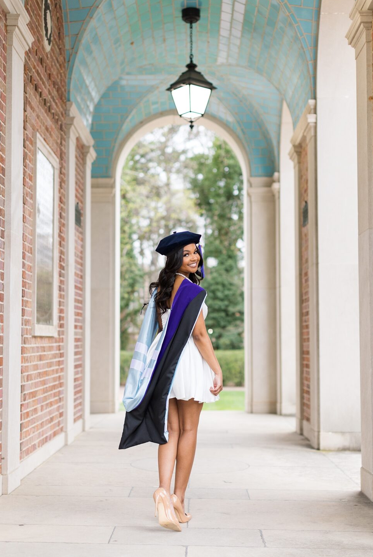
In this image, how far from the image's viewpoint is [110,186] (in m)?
11.5

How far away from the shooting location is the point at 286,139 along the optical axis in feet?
36.8

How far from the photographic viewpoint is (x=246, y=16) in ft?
27.8

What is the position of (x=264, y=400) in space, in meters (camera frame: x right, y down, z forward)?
(1.36, 2.10, 11.43)

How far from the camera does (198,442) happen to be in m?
7.87

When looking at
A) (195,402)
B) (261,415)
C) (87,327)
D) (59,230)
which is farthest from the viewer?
(261,415)

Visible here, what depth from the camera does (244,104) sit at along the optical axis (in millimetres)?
11318

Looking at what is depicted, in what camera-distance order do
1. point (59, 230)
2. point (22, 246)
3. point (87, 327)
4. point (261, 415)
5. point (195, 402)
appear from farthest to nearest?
point (261, 415) → point (87, 327) → point (59, 230) → point (22, 246) → point (195, 402)

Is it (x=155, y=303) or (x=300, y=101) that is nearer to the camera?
(x=155, y=303)

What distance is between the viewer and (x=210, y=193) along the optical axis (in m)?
25.9

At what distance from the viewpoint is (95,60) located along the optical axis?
8710mm

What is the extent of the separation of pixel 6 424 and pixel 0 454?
0.22 m

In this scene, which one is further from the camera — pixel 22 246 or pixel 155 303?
pixel 22 246

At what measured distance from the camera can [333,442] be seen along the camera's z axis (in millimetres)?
7284

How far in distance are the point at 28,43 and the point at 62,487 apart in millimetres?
3659

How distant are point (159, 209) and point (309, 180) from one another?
19.1 metres

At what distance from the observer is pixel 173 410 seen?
4126 mm

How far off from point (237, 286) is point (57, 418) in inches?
710

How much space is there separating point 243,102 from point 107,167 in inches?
102

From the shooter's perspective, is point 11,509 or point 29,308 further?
point 29,308

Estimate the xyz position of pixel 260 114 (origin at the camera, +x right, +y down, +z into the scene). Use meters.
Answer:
(1.28, -2.80, 11.29)

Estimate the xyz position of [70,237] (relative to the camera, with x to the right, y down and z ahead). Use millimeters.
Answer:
(-1400, -493, 7923)

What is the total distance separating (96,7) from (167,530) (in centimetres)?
598
